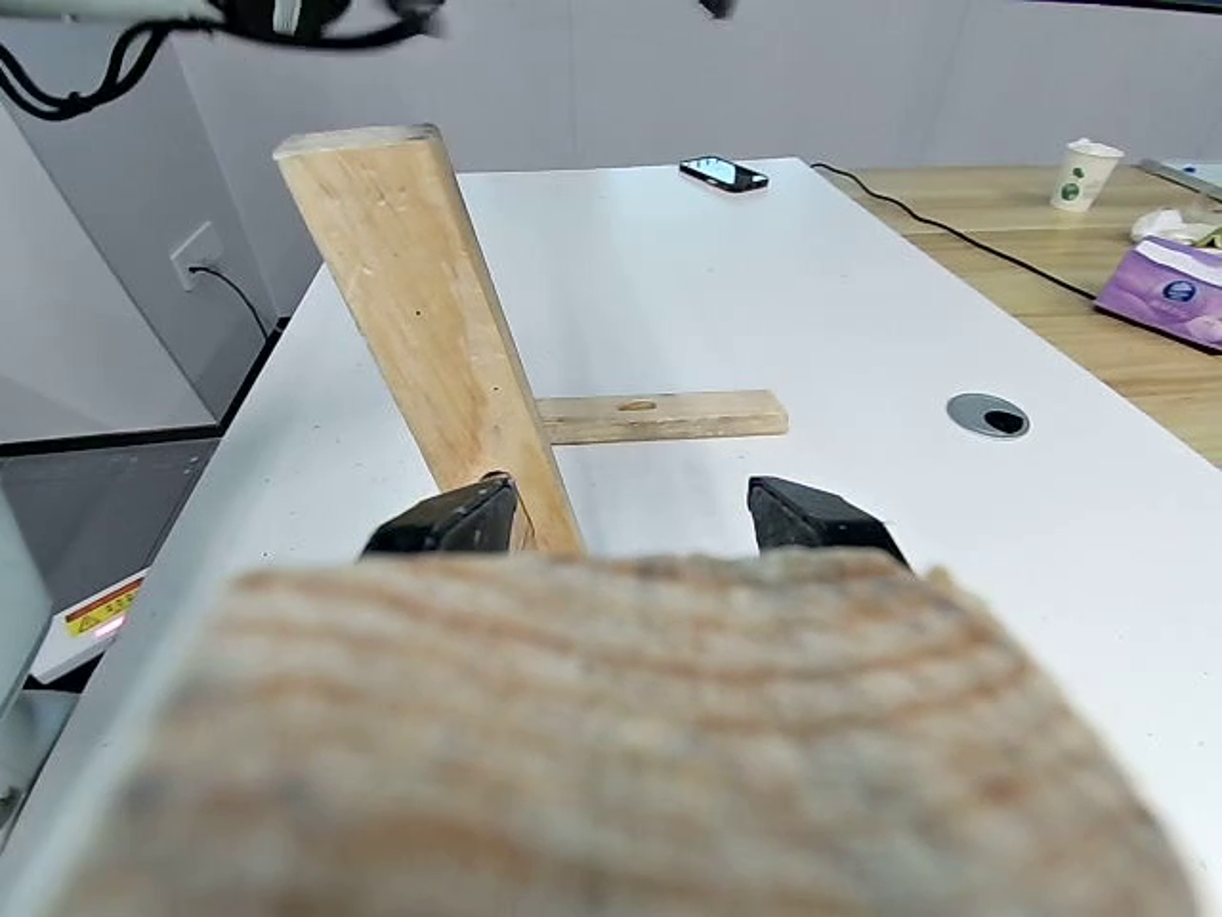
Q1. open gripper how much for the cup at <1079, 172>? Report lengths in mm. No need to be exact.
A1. 65 millimeters

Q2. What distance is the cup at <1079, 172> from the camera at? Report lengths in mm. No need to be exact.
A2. 877 millimeters

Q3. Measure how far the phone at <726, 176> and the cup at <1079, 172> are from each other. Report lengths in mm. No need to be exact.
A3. 535 millimeters

